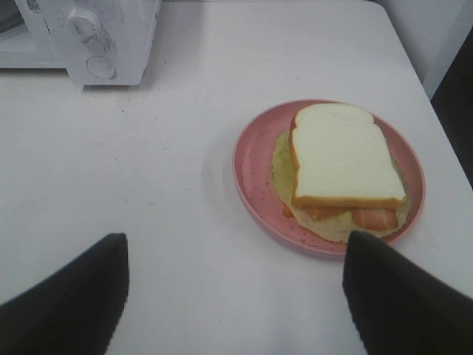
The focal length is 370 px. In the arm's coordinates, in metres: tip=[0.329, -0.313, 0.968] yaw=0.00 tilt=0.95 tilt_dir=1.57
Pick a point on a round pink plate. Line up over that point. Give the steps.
Round pink plate: at (253, 188)
Going straight down, the gripper lands at: (228, 353)
Gap right in the image ≈ 0.027 m
Gap up in the image ≈ 0.166 m
Image right, in the arm's axes = (cos(yaw), sin(yaw)) = (cos(0.00), sin(0.00)) = (1.000, 0.000)
Image up, in the arm's axes = (-sin(yaw), cos(yaw)) = (0.000, 1.000)
Move = gap right × image right + gap up × image up = 0.027 × (1.000, 0.000) + 0.166 × (0.000, 1.000) = (0.027, 0.166) m
New position = tip + move = (0.329, -0.313) + (0.027, 0.166) = (0.356, -0.147) m
Distance to move = √(0.027² + 0.166²) = 0.168 m
Lined up to begin with (within 0.02 m)? 0.168 ≥ 0.02, so no
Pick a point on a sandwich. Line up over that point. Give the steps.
Sandwich: at (343, 159)
Going straight down, the gripper lands at: (228, 353)
Gap right in the image ≈ 0.118 m
Gap up in the image ≈ 0.175 m
Image right, in the arm's axes = (cos(yaw), sin(yaw)) = (cos(0.00), sin(0.00)) = (1.000, 0.000)
Image up, in the arm's axes = (-sin(yaw), cos(yaw)) = (0.000, 1.000)
Move = gap right × image right + gap up × image up = 0.118 × (1.000, 0.000) + 0.175 × (0.000, 1.000) = (0.118, 0.175) m
New position = tip + move = (0.329, -0.313) + (0.118, 0.175) = (0.447, -0.138) m
Distance to move = √(0.118² + 0.175²) = 0.211 m
Lined up to begin with (within 0.02 m)? 0.211 ≥ 0.02, so no
